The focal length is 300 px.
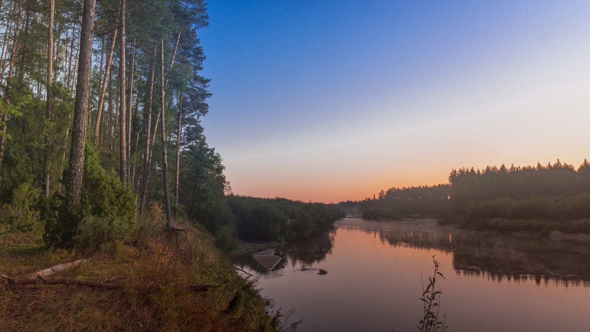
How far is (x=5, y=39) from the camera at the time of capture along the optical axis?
53.3ft

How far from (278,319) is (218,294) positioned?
453 centimetres

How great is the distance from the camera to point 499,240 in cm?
3603

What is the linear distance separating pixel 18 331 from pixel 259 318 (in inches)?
190

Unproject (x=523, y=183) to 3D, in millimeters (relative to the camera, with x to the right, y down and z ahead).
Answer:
(47022, 3535, 62469)

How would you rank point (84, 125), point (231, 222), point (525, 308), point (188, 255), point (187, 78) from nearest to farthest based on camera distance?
point (84, 125), point (188, 255), point (525, 308), point (187, 78), point (231, 222)

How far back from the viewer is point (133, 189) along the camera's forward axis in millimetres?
20516

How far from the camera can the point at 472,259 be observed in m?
24.3

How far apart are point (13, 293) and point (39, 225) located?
24.1 feet

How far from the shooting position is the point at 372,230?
55469 mm

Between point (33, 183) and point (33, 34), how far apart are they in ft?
26.5

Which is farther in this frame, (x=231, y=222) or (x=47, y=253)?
(x=231, y=222)

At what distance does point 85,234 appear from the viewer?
701cm

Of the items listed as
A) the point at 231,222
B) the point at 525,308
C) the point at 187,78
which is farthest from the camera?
the point at 231,222

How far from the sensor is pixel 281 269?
68.9ft

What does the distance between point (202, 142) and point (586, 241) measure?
41.3m

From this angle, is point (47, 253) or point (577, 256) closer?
point (47, 253)

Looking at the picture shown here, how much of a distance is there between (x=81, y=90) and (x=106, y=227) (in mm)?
3838

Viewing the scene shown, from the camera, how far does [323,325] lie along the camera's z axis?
11594 millimetres

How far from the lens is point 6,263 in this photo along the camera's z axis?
5.89m

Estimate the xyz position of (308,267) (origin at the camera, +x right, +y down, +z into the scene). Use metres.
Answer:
(0.97, 7.27, 21.77)

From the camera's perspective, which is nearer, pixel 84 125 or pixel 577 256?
pixel 84 125

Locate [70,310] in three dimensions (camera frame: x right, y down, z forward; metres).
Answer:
(-3.23, 2.08, 4.38)
